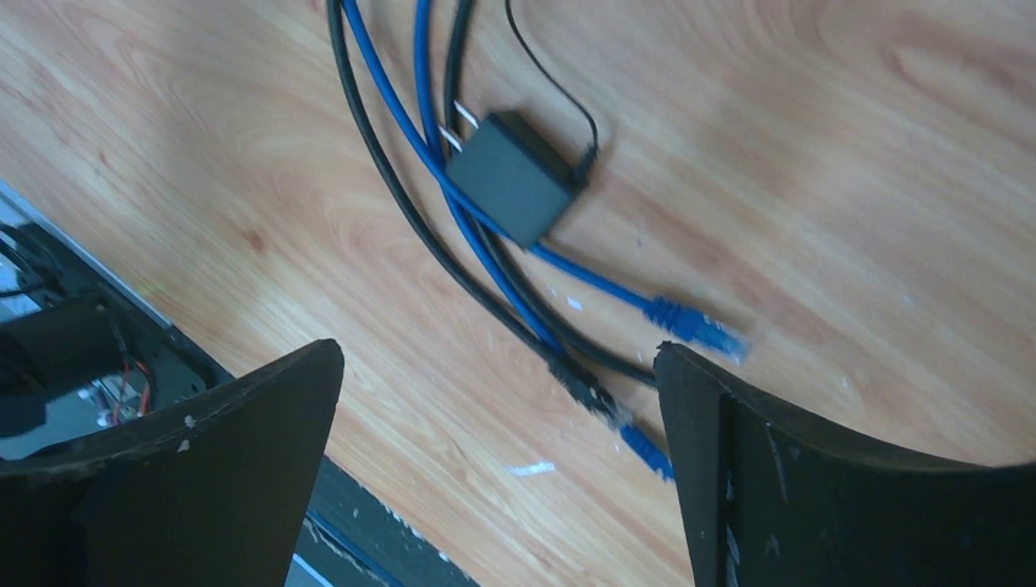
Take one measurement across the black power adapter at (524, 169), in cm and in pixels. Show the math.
True size ≈ 4.8 cm
Edge pixels: (476, 130), (568, 206)
Size in the image = √((568 - 476)² + (206 - 130)²) = 119 px
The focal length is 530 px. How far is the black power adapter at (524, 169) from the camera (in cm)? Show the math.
Distance from the camera = focal length × true size / size in the image = 530 × 4.8 / 119 = 21.4 cm
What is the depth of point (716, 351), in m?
0.223
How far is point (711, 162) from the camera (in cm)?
20.1
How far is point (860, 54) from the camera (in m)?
0.172
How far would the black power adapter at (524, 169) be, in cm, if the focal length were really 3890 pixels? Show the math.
Distance from the camera = focal length × true size / size in the image = 3890 × 4.8 / 119 = 156.9 cm
